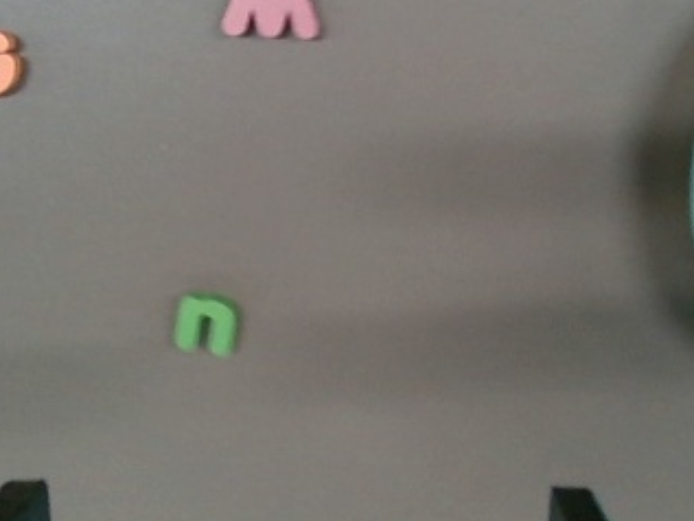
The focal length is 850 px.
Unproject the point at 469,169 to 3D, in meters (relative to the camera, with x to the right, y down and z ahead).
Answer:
(0.050, -0.037, 0.342)

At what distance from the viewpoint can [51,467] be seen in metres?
0.385

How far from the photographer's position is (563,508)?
140 mm

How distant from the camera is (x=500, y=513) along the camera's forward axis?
0.387 meters

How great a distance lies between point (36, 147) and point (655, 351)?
273mm

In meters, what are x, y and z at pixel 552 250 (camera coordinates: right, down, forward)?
(0.085, -0.004, 0.351)

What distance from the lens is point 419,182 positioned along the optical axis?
0.344m

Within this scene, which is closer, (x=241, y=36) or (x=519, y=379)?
(x=241, y=36)

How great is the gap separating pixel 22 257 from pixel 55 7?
0.342 ft

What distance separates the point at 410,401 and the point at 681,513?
5.28 inches

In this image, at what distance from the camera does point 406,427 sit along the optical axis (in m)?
0.376

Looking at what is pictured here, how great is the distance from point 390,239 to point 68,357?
5.81 inches

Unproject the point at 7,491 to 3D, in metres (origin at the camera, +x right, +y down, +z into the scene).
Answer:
(-0.057, 0.039, 0.146)

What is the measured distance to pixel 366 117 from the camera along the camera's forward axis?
0.337m

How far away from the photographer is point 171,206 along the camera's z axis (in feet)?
1.146

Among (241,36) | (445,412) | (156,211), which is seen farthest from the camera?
(445,412)

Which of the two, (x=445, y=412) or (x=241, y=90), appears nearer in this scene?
(x=241, y=90)

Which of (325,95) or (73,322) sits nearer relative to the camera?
(325,95)

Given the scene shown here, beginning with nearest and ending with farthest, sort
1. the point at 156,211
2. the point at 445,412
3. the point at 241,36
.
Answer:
the point at 241,36, the point at 156,211, the point at 445,412

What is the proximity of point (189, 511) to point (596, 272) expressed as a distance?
0.683 feet

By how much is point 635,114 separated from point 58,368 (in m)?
0.265

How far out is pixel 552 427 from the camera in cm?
37.4

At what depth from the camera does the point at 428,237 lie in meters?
0.351
